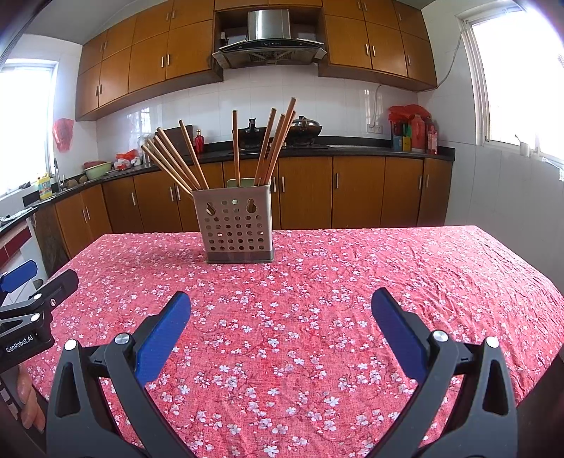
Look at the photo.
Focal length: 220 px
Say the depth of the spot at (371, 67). 49.6 inches
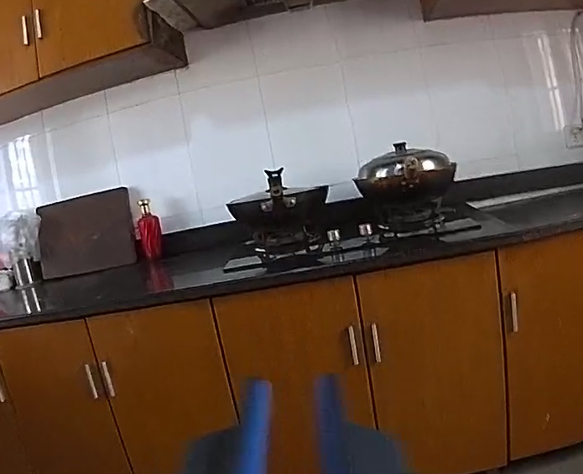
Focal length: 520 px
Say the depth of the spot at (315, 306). 50.1 inches
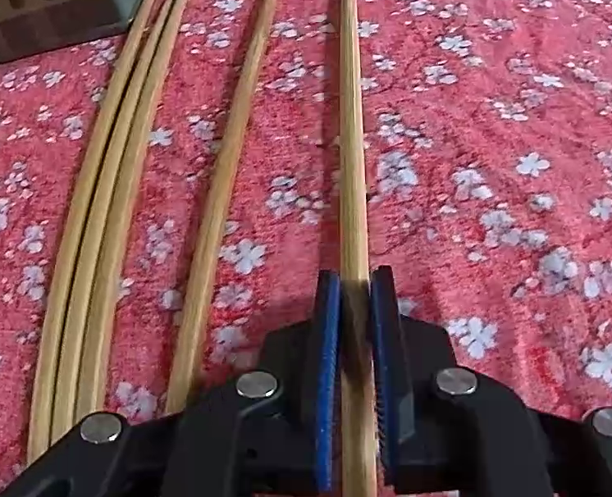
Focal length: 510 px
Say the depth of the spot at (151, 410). 4.7 inches
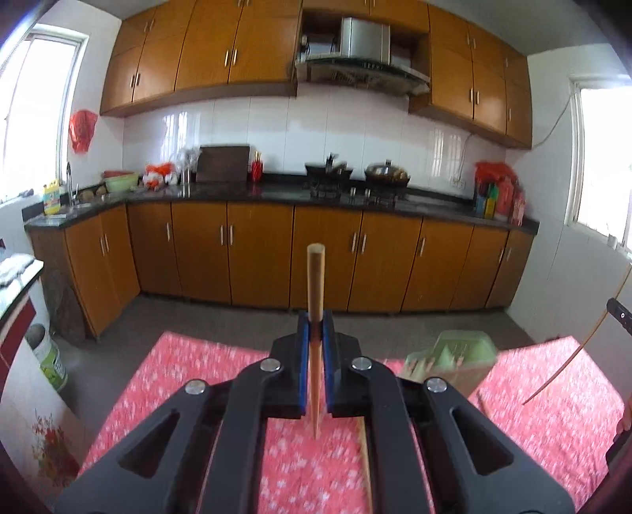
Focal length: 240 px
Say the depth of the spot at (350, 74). 47.0 inches
